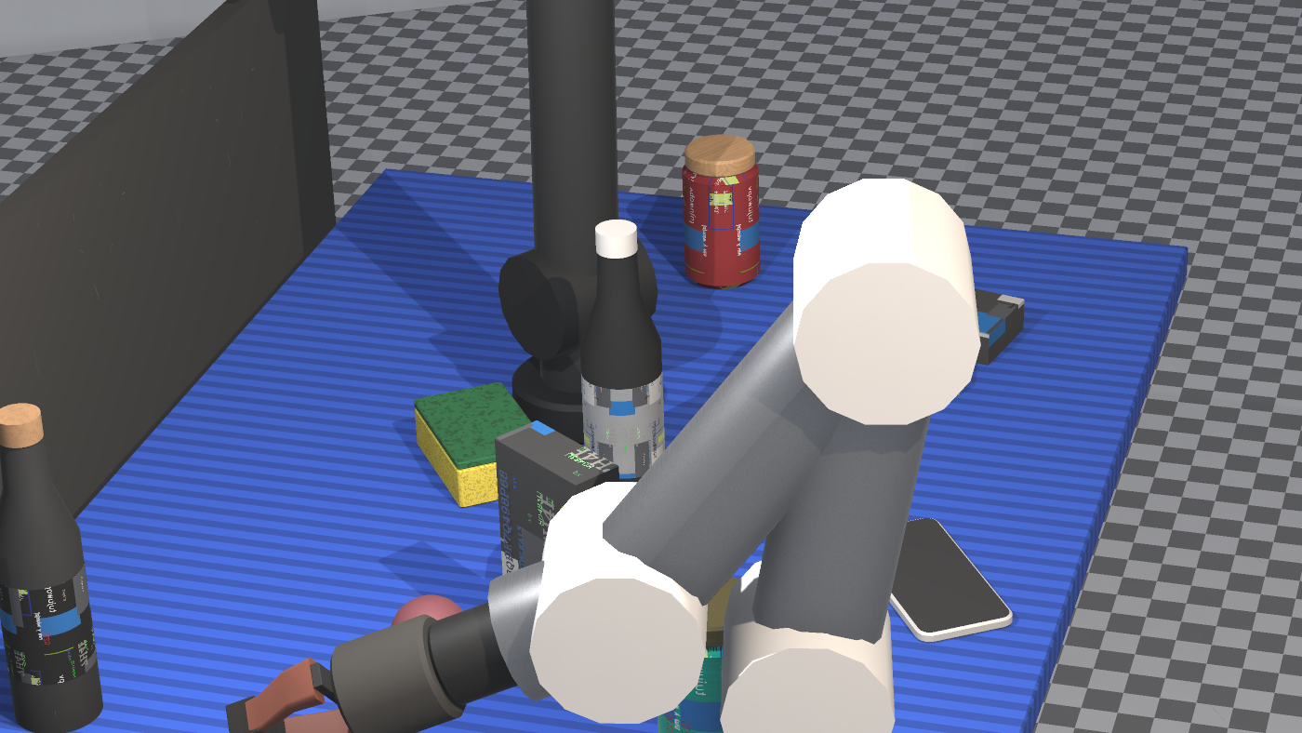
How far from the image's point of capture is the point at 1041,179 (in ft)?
16.846

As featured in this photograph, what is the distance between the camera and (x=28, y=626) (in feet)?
6.936

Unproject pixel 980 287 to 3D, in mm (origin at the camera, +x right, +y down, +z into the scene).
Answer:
(281, -67, 2706)

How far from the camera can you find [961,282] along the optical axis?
1755 mm

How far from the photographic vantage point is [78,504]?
2550 millimetres

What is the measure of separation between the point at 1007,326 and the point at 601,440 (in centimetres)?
42.4

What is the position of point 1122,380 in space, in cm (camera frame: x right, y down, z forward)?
(37.9, 1.2, 255.1)

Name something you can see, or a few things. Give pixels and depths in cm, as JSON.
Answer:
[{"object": "bottle", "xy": [43, 588], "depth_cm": 210.1}, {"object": "phone", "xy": [942, 587], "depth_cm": 226.9}]

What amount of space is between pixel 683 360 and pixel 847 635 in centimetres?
76.2

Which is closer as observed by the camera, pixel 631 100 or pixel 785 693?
pixel 785 693

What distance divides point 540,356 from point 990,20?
11.175 feet

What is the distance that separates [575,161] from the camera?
2392mm

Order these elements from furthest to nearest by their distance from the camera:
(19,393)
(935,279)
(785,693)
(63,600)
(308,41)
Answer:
(308,41)
(19,393)
(63,600)
(785,693)
(935,279)

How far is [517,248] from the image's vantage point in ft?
9.194

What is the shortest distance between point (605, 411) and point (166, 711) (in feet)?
1.291

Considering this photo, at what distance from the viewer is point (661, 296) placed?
271.1 centimetres

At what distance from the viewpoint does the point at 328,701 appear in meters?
2.179
